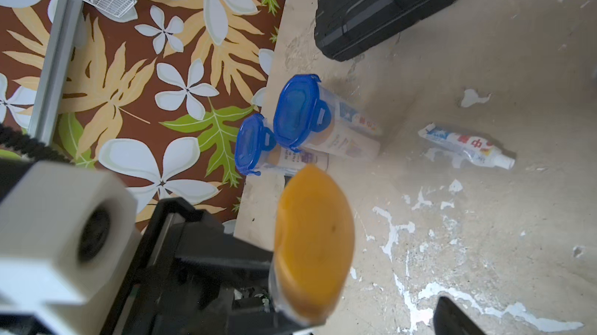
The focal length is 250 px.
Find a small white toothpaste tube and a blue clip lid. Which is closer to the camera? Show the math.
Small white toothpaste tube: at (472, 148), depth ≈ 27.4 cm
Blue clip lid: at (254, 139), depth ≈ 36.9 cm
Compare the depths: 27.4 < 36.9
Closer: small white toothpaste tube
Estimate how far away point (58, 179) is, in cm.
7.5
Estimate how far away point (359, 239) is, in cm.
38.3
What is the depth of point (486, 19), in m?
0.29
